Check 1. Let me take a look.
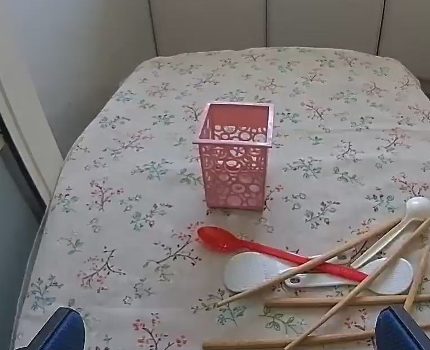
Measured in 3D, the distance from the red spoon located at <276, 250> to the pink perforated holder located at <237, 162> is 100 mm.
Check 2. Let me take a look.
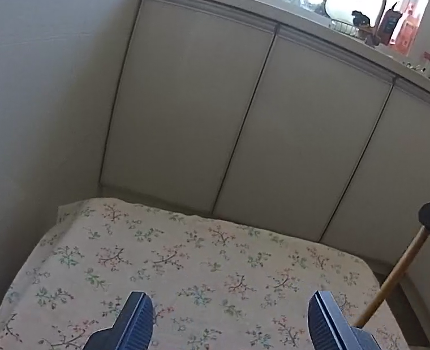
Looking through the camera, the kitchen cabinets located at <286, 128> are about 1054 mm away.
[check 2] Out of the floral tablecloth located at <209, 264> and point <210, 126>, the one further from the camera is point <210, 126>.
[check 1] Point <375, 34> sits 1074 mm from the camera.
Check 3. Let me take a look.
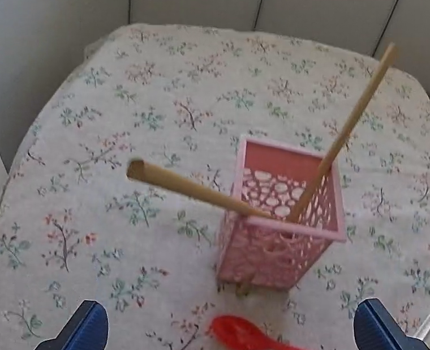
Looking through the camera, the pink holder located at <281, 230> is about 213 mm away.
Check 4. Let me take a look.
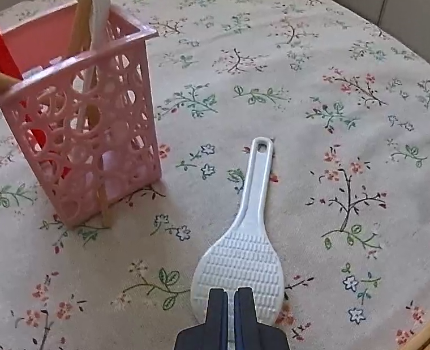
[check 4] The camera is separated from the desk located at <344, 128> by 253 mm.
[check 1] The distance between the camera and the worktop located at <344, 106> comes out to 569 mm.
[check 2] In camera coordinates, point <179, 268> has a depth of 529 mm.
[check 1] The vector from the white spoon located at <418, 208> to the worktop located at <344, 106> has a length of 249 mm.
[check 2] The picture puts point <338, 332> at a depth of 91 mm.
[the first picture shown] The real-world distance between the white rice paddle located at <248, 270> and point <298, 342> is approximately 91 mm.
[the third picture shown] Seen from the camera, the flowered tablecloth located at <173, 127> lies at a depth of 409 mm.
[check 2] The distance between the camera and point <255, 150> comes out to 1087 mm.
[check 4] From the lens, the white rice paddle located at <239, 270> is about 173 mm away.
